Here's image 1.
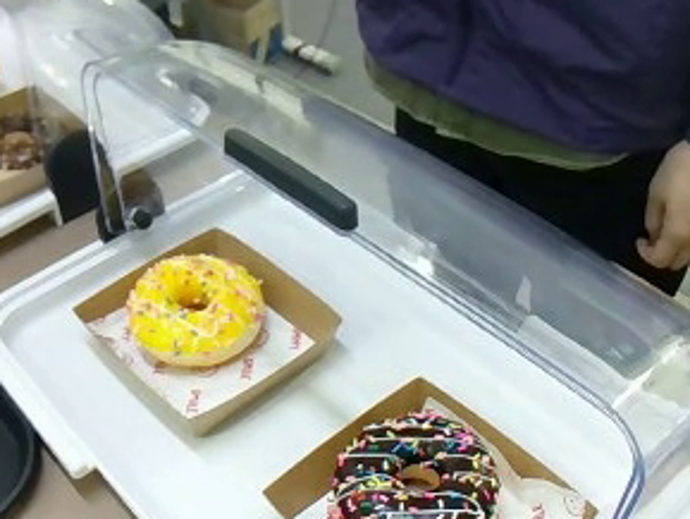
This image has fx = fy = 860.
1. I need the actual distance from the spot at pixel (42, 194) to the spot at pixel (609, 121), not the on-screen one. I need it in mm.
roughly 482 millimetres
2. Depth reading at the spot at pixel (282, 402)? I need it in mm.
roughly 554 millimetres
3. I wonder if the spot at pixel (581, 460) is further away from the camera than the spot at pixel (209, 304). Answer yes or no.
no
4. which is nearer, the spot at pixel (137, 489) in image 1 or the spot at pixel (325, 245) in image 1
the spot at pixel (137, 489) in image 1
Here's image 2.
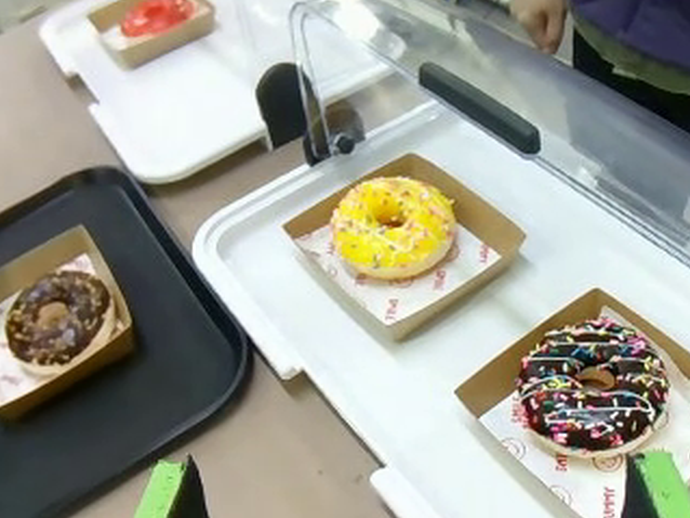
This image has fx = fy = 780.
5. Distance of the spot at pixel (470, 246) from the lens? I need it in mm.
roughly 589 millimetres
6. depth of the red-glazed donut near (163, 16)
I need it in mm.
roughly 907 millimetres
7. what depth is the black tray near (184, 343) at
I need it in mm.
roughly 586 millimetres
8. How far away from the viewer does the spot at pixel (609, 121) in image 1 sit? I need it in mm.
roughly 652 millimetres
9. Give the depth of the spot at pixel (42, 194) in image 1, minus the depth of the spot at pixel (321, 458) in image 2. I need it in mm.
227 millimetres
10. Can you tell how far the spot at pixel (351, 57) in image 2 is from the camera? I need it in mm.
roughly 592 millimetres
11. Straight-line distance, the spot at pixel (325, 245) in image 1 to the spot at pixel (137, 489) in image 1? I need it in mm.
roughly 251 millimetres
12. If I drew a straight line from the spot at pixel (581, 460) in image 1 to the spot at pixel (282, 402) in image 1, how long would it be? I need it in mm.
roughly 193 millimetres
